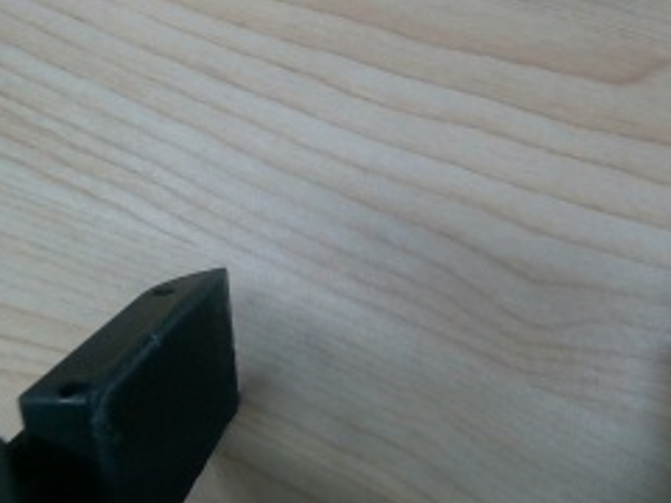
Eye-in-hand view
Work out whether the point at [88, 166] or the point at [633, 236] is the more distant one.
the point at [88, 166]
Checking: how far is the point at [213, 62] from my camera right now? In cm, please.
14.4 centimetres
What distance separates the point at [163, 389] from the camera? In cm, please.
7.3 centimetres
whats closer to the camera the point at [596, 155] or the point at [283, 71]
the point at [596, 155]
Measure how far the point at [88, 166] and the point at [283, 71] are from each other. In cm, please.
4.6 centimetres
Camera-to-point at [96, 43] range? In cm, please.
15.1 centimetres
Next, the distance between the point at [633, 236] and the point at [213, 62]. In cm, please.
9.8 centimetres
